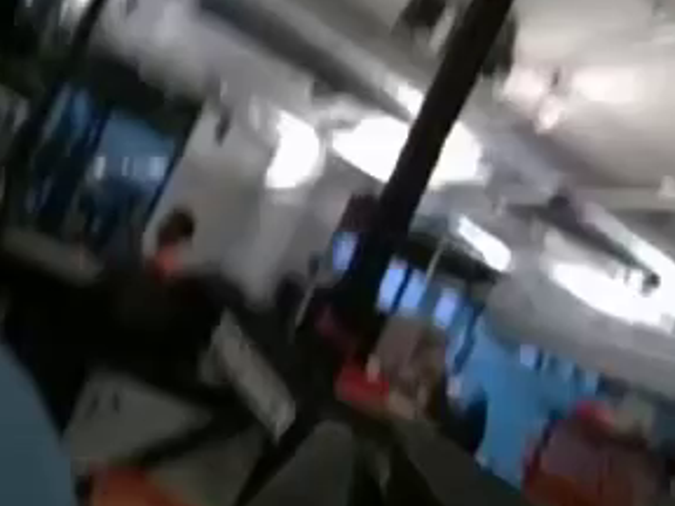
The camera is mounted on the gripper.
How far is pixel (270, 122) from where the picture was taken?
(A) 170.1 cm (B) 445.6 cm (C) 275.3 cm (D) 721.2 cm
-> B
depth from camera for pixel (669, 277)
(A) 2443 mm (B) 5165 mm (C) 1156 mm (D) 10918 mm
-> B
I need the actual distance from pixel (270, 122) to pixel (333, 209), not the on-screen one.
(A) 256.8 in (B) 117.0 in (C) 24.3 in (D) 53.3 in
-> C
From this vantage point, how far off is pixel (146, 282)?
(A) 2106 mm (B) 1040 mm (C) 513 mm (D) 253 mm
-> C
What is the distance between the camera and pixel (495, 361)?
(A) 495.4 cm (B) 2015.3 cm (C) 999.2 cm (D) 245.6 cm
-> A
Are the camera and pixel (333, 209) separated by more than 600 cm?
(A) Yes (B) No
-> B
